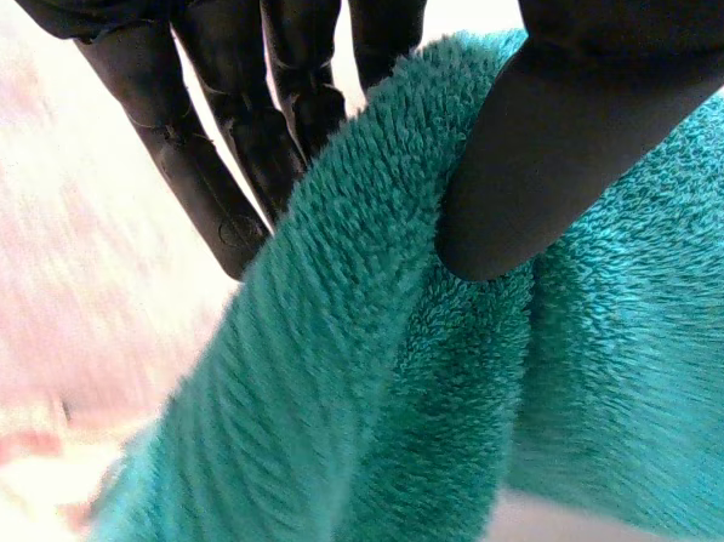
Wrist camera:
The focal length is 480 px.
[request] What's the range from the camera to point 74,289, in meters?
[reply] Approx. 0.545 m
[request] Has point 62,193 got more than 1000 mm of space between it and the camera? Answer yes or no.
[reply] No
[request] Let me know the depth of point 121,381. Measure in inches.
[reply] Approx. 22.9 in
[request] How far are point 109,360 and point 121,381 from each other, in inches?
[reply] Approx. 1.2 in
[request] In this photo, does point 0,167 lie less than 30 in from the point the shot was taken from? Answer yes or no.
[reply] Yes
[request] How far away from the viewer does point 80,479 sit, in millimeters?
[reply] Approx. 325 mm
